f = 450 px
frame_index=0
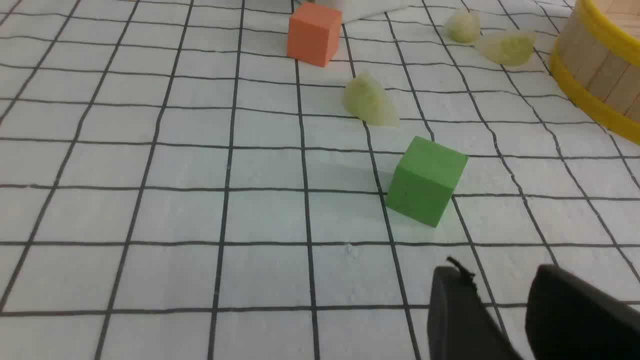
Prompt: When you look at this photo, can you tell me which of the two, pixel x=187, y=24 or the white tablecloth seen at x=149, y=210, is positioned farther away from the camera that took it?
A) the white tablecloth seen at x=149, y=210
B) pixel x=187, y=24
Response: B

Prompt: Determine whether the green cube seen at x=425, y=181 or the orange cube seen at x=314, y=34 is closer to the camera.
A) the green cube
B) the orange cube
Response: A

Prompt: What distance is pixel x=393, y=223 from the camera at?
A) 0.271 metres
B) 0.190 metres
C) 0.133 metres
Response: A

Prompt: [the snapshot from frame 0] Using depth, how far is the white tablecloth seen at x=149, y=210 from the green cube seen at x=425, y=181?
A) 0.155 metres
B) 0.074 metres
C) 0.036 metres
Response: A

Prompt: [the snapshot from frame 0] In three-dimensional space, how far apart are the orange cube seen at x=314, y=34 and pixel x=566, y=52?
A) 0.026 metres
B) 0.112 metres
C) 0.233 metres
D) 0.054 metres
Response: C

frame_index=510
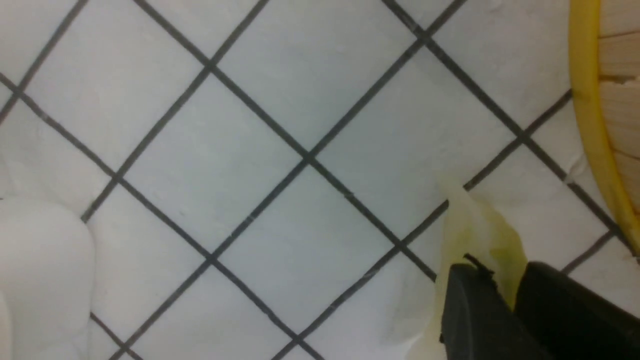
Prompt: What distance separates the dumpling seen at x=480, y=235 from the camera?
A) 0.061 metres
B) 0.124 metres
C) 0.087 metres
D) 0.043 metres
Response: B

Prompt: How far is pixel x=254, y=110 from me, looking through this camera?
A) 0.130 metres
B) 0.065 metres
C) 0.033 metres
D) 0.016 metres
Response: A

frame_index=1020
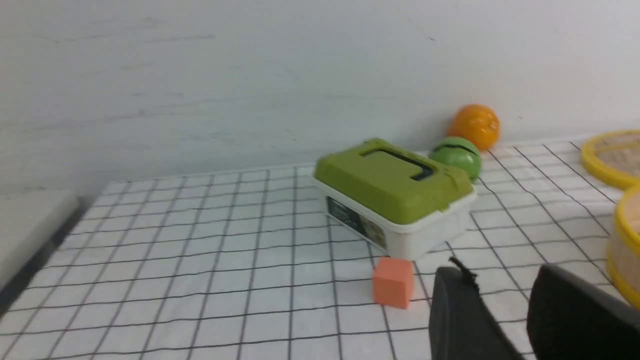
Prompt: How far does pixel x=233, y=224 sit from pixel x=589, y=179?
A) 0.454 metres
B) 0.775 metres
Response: A

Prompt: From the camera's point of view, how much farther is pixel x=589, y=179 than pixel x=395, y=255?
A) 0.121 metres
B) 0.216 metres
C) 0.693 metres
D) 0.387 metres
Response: A

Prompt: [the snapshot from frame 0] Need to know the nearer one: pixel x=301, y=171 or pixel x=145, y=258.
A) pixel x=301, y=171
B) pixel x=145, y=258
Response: B

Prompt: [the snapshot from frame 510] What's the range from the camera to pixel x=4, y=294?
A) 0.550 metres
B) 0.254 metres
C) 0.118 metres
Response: C

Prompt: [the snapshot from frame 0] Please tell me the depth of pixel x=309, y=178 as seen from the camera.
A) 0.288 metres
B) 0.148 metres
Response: A

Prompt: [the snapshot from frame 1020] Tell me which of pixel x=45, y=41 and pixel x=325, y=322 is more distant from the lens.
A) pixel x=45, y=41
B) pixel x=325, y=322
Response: A

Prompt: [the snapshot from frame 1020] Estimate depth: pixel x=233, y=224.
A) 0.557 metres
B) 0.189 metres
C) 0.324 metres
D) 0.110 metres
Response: A

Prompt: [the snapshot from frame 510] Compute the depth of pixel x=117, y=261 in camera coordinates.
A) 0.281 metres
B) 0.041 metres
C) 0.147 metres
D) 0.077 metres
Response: C

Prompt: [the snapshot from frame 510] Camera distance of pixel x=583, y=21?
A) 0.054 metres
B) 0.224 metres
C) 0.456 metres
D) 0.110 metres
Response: D

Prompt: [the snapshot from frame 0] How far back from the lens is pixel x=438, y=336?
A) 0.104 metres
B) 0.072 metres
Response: A

